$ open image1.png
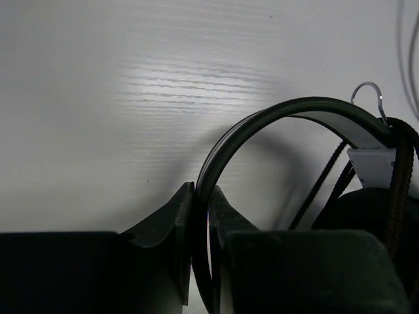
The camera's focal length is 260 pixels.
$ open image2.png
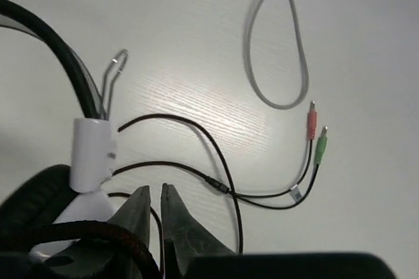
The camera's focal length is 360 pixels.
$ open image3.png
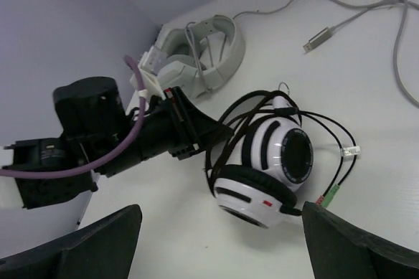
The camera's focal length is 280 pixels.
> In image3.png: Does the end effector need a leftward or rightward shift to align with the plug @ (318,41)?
Should be right.
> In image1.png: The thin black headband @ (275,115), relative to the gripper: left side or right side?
Going by the photo, right.
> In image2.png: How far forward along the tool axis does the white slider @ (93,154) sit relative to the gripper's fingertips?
0.9 inches from the fingertips.
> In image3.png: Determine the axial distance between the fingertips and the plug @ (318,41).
15.2 inches or so.
